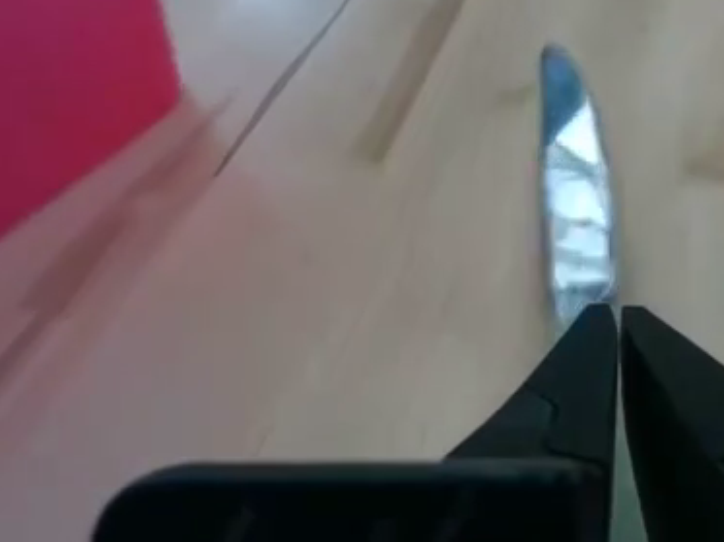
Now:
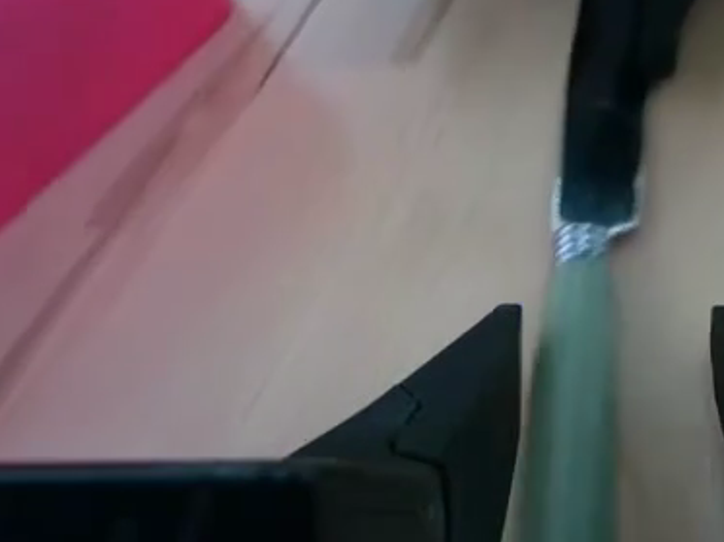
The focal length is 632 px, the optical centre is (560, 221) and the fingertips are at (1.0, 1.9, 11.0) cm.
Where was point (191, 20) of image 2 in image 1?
[143, 105]
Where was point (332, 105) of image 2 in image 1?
[297, 196]
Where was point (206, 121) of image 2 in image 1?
[160, 202]
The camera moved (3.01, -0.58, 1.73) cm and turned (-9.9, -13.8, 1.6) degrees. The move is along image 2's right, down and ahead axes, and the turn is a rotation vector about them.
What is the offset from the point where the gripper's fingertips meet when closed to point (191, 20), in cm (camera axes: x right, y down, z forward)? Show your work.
In image 1: (143, 105)
Lens distortion: small
Corrected for the turn = (143, 105) rotated by (9.9, 13.8, -1.6) degrees = (318, 17)
Parallax in x = 318 - 191 = 127 px
Pixels from centre = 318 - 560 = -242 px
Depth = (focal length * move right - pixels from centre * move ahead) / parallax = (632 * 3.01 - (-242) * 1.73) / 127 = (1902.32 - (-418.66)) / 127 = 2320.98 / 127 = 18.3 cm
Right of the camera = (x - centre x) * depth / focal length = (191 - 560) * 18.3 / 632 = -10.7 cm
Down from the camera = (y - centre y) * depth / focal length = (20 - 221) * 18.3 / 632 = -5.8 cm
Offset = (right, down, depth) - fingertips = (-10.7, -5.8, 18.3) - (1.0, 1.9, 11.0) = (-11.7, -7.7, 7.3) cm
Between the fingers? no
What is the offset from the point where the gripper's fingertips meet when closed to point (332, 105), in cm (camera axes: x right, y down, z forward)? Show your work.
In image 1: (297, 196)
Lens distortion: small
Corrected for the turn = (297, 196) rotated by (9.9, 13.8, -1.6) degrees = (457, 95)
Parallax in x = 457 - 332 = 125 px
Pixels from centre = 457 - 560 = -103 px
Depth = (focal length * move right - pixels from centre * move ahead) / parallax = (632 * 3.01 - (-103) * 1.73) / 125 = (1902.32 - (-178.19)) / 125 = 2080.51 / 125 = 16.6 cm
Right of the camera = (x - centre x) * depth / focal length = (332 - 560) * 16.6 / 632 = -6.0 cm
Down from the camera = (y - centre y) * depth / focal length = (105 - 221) * 16.6 / 632 = -3.0 cm
Offset = (right, down, depth) - fingertips = (-6.0, -3.0, 16.6) - (1.0, 1.9, 11.0) = (-7.0, -4.9, 5.6) cm
Between the fingers? no
